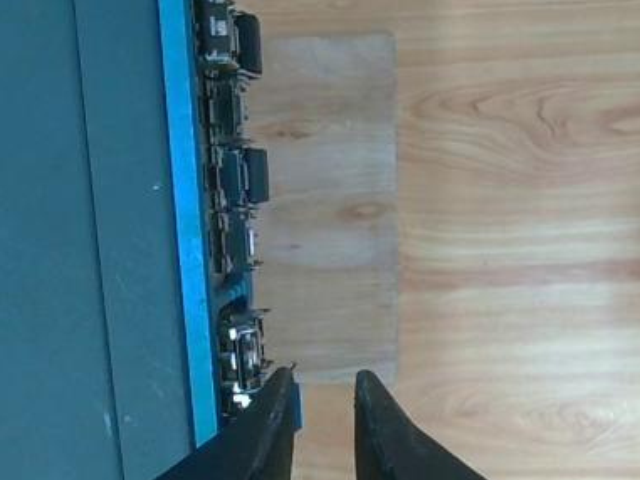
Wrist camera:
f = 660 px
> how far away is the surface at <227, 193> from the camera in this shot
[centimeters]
14.6cm
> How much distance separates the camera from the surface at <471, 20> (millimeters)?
418mm
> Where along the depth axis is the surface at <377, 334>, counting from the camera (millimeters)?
430mm
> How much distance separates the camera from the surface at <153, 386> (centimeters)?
12.7cm
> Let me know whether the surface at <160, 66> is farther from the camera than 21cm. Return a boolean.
false
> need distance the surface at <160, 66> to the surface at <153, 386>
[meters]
0.061m
